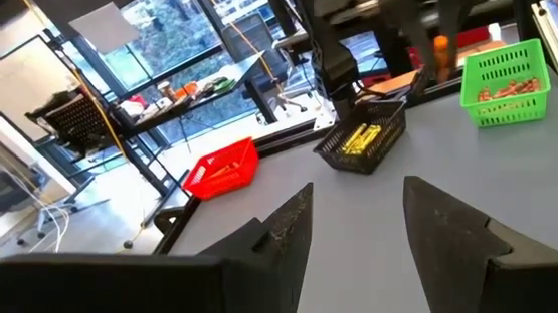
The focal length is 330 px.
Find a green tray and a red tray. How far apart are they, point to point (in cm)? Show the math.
Green tray: pixel (515, 62), depth ~ 54.6 cm
Red tray: pixel (222, 173), depth ~ 67.7 cm
Difference in the image plane ~ 57.2 cm
Depth difference = 67.7 - 54.6 = 13.1 cm
Straight-line distance = sqrt(difference in the image plane**2 + depth difference**2) = sqrt(57.2**2 + 13.1**2) = 58.7 cm
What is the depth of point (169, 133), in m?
3.743
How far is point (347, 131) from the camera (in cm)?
63.3
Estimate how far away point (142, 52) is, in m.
3.348
